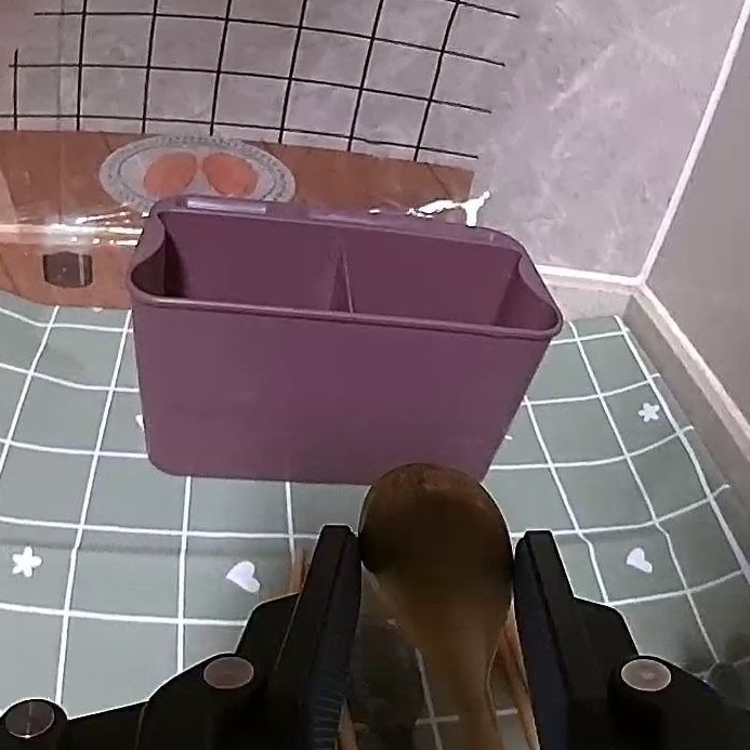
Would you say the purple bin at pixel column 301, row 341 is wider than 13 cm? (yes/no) Yes.
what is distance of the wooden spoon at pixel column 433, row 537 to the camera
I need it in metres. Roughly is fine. 0.13 m.
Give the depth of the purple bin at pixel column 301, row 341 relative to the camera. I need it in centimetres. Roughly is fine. 27 cm.
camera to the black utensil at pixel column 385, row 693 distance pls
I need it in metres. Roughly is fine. 0.25 m.
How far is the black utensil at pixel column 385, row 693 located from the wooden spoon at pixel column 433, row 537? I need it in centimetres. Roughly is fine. 16 cm.
